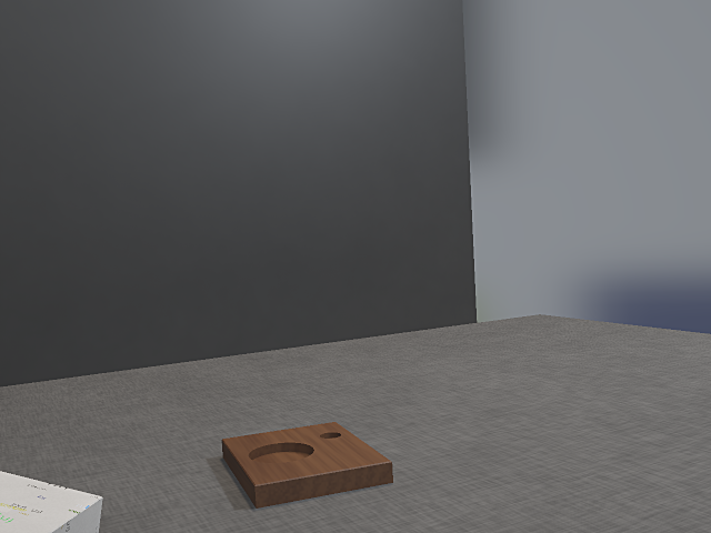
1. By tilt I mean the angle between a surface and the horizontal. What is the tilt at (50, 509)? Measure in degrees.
12°.
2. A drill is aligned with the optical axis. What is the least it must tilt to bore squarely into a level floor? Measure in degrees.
87°.
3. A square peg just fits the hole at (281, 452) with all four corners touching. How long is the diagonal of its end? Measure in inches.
1.3 inches.
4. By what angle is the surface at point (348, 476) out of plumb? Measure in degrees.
0°.
